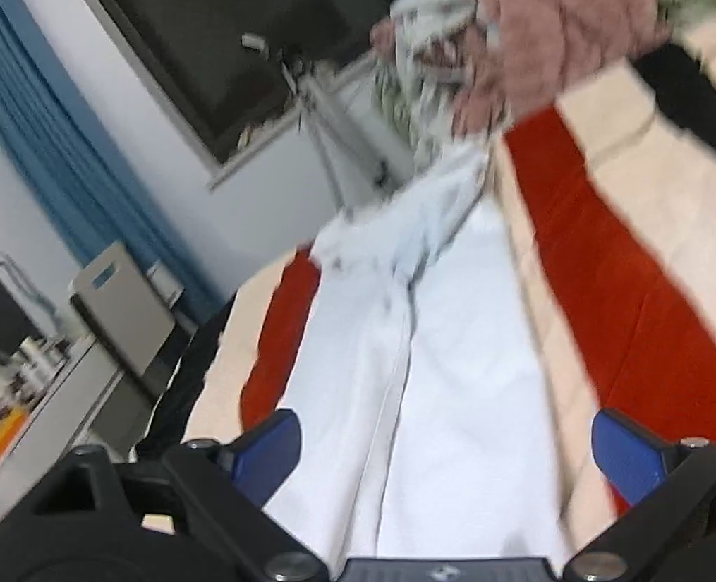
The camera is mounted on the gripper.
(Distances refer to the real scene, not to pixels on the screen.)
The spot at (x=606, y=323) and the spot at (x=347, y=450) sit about 21.6 centimetres from each other.
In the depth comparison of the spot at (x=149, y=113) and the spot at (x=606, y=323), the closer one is the spot at (x=606, y=323).
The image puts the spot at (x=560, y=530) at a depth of 21.4 centimetres.
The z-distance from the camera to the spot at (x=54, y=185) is 190.7 centimetres.
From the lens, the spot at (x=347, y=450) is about 39.6 centimetres away.
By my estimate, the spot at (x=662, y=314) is 29.7 centimetres from the camera.
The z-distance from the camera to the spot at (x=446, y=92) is 127.5 centimetres.
